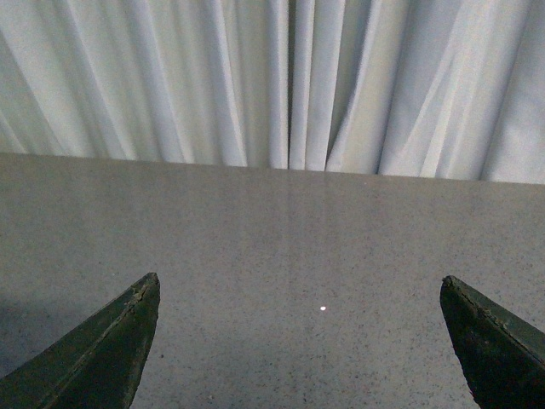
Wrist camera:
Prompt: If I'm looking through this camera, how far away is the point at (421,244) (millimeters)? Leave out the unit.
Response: 474

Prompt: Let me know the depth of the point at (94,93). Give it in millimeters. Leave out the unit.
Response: 668

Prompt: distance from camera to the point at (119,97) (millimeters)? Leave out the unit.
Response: 691

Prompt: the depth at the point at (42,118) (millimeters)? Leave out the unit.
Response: 735

